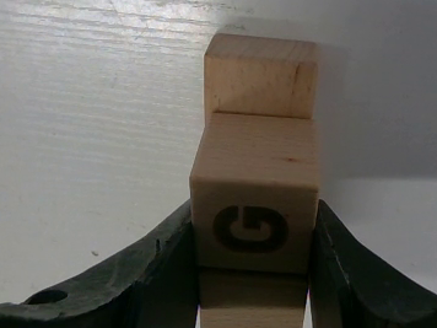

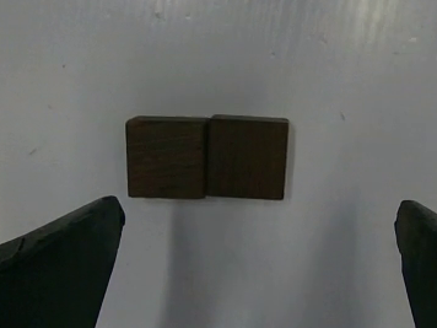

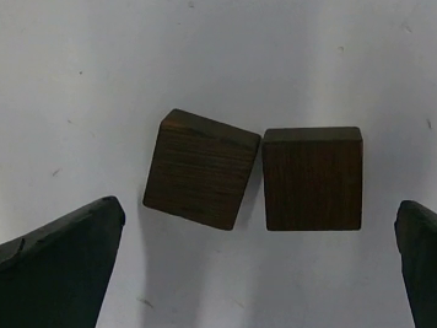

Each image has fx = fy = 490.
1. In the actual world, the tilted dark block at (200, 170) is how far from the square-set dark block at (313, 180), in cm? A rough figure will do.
roughly 3 centimetres
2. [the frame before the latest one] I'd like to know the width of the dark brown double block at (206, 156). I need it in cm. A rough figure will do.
It measures about 3 centimetres.
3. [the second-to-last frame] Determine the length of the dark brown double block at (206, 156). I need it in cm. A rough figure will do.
Around 6 centimetres long.
